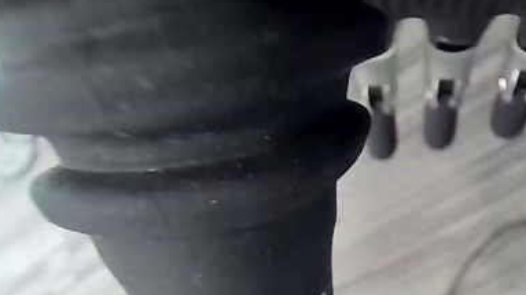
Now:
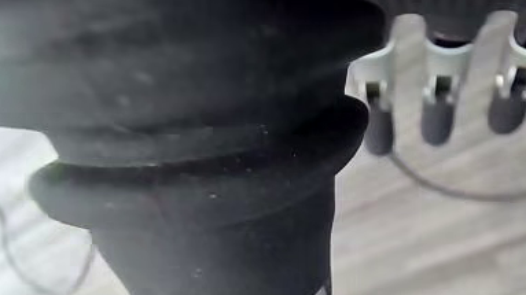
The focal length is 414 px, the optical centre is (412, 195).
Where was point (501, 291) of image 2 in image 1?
out of view
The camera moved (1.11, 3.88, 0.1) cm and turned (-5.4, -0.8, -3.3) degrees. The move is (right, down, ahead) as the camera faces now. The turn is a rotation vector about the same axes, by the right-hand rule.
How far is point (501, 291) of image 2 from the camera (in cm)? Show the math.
Same point in image 1: out of view, so can't triangulate
Depth by eye ≈ 55.8 cm
